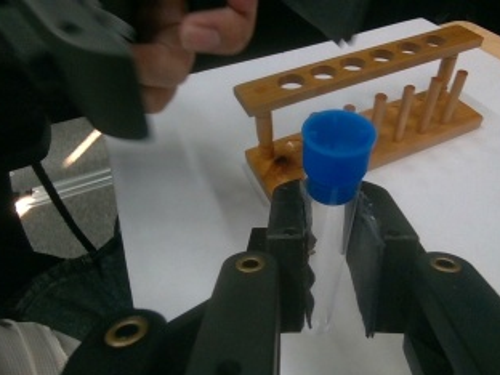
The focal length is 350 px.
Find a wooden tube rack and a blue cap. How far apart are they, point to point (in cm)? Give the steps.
Wooden tube rack: pixel (438, 116), depth ≈ 35.6 cm
Blue cap: pixel (338, 132), depth ≈ 6.4 cm
Gap in the image plane ≈ 15.6 cm
Depth gap = 35.6 - 6.4 = 29.2 cm
Distance = √(gap in the image plane² + depth gap²) = √(15.6² + 29.2²) = 33.1 cm
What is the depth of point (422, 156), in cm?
34.3
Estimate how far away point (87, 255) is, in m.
0.34
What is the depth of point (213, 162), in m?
0.35
